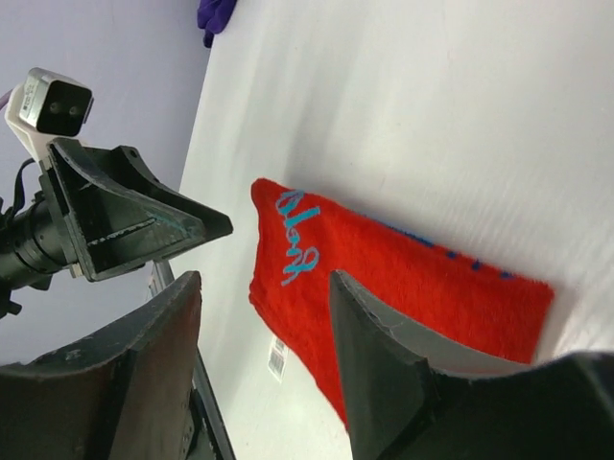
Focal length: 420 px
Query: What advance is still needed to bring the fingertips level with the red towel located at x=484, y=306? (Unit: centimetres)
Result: 1.3 centimeters
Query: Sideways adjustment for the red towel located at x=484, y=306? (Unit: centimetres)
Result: 10.2 centimeters right
